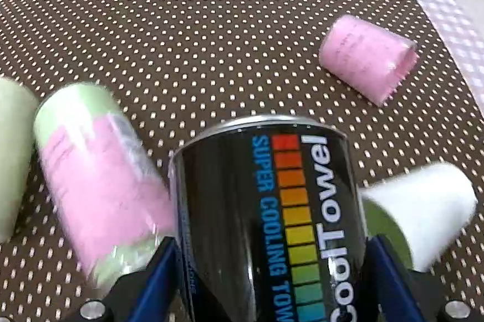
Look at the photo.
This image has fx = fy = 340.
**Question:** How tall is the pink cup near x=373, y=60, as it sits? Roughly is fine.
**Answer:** I'd say 6 cm.

